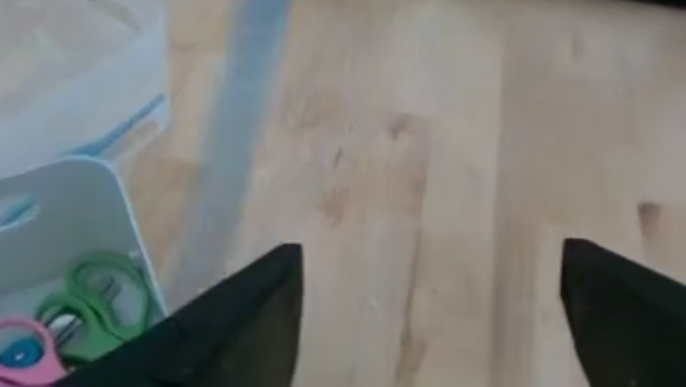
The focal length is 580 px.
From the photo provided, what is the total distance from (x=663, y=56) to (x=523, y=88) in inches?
5.54

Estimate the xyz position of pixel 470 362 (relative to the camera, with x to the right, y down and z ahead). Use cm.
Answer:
(6.7, 8.9, 30.7)

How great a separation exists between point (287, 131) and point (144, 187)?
10.1cm

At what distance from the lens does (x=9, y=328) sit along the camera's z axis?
0.29m

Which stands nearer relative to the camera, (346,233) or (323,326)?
(323,326)

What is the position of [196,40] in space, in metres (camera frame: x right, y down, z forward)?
(-0.117, -0.123, 0.465)

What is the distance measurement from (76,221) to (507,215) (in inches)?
9.80

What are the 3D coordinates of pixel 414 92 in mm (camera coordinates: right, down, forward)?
(55, -77, 434)

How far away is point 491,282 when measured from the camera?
1.103 feet

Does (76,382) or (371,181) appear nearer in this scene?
(76,382)

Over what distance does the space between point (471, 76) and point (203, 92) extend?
206 mm

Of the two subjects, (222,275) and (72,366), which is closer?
(72,366)

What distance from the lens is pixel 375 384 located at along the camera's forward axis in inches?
11.80

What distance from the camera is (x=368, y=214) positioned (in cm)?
36.5

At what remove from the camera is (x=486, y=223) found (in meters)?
0.36

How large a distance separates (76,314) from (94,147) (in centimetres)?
11.9

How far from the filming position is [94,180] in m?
0.28

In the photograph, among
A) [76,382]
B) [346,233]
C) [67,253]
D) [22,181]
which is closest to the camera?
[76,382]

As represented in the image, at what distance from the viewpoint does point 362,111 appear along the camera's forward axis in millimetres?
420

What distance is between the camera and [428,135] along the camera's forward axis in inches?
16.06

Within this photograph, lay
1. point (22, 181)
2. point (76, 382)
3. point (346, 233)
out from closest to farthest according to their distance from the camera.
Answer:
point (76, 382) → point (22, 181) → point (346, 233)

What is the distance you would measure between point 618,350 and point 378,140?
32.4cm

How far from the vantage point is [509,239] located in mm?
355
